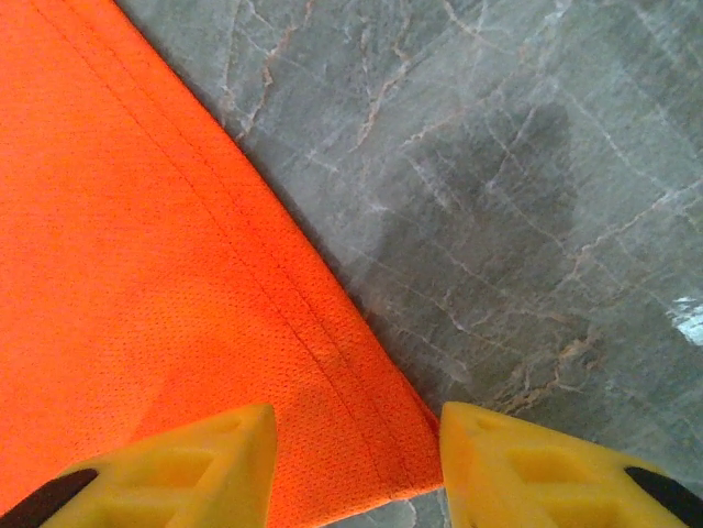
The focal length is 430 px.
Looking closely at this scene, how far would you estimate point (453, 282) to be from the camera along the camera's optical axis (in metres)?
0.094

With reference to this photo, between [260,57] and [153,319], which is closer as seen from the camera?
[260,57]

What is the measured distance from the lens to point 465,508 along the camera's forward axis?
0.075 m

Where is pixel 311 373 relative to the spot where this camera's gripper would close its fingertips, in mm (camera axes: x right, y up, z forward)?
(-11, 8, 11)

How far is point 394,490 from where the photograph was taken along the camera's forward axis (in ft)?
0.331

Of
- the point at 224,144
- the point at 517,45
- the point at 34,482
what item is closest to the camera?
the point at 517,45

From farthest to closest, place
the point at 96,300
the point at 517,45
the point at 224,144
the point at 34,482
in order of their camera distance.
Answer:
the point at 34,482 → the point at 96,300 → the point at 224,144 → the point at 517,45

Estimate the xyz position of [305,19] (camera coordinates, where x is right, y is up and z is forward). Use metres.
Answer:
(-0.011, 0.052, 0.092)

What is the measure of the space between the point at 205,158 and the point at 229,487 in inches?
2.90

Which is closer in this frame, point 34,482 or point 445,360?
point 445,360

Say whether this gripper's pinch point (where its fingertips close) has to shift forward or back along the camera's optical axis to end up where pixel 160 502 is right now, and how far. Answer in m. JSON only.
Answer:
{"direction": "back", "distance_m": 0.036}

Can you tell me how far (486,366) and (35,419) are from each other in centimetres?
14.2

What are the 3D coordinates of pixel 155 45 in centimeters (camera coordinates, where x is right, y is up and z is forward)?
(-4.9, 5.2, 10.4)

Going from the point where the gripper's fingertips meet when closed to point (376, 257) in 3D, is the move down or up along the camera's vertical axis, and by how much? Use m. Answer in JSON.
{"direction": "up", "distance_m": 0.036}

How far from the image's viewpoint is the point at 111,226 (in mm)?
117

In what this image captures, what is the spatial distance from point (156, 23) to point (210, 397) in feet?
0.313

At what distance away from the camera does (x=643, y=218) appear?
8.1cm

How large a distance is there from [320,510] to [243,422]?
46mm

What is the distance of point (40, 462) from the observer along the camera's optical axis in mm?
142

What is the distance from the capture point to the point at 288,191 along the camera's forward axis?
101mm

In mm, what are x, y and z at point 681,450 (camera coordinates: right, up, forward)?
(67, -39, 87)

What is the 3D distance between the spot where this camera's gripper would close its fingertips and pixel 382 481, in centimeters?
2.0

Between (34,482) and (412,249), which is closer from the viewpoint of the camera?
(412,249)

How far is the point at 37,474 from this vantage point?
0.473 feet

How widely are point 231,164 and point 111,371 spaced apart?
73 mm

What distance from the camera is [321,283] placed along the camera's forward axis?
10.1 centimetres

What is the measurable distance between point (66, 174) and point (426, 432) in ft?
0.385
